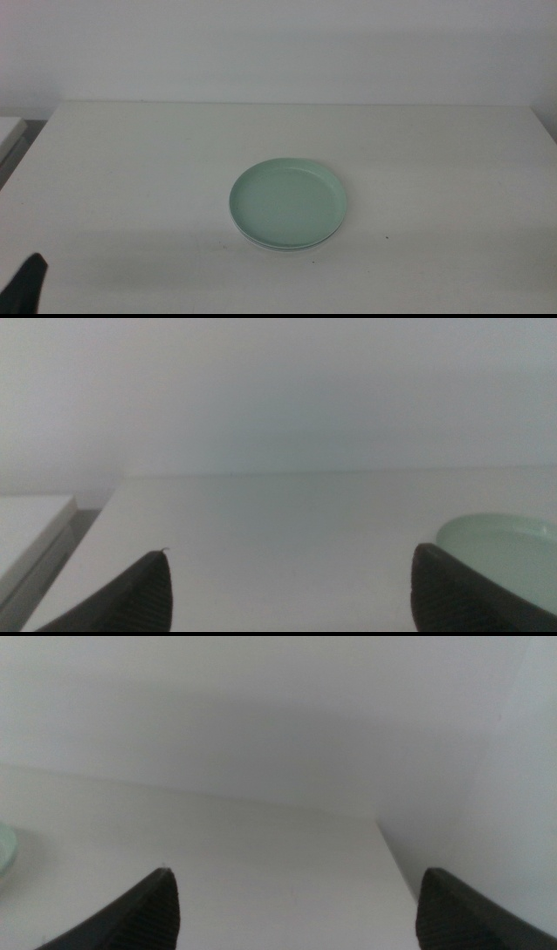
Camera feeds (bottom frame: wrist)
[INFO] distance camera to the mint bowl at [5, 854]: 0.40 m
[INFO] required lateral move for the mint bowl at [5, 854]: left
